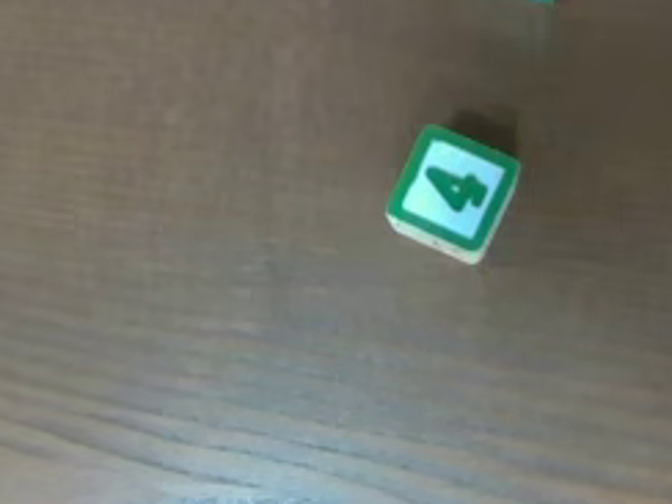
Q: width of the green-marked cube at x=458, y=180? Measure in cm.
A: 3 cm.
